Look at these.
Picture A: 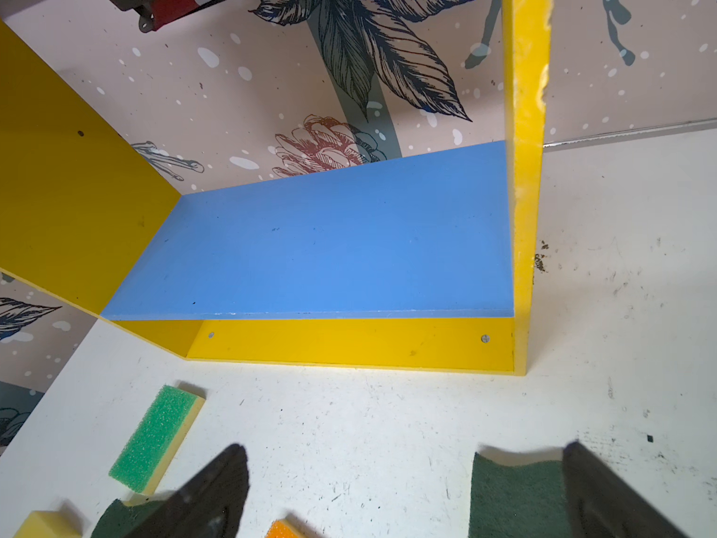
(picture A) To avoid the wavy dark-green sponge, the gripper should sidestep left.
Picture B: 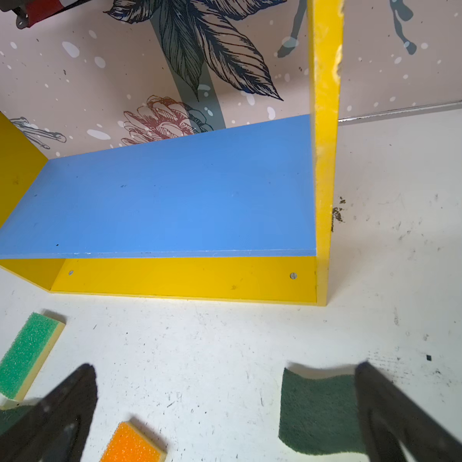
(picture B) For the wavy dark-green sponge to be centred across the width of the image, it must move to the left.
